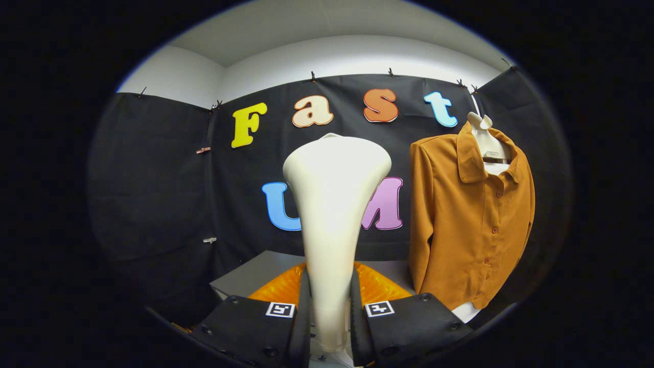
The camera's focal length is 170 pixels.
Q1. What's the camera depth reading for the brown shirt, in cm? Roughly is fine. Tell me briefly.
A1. Somewhere near 27 cm.

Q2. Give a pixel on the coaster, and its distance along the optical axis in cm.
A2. I'd need a view that shows the coaster, and this one doesn't.

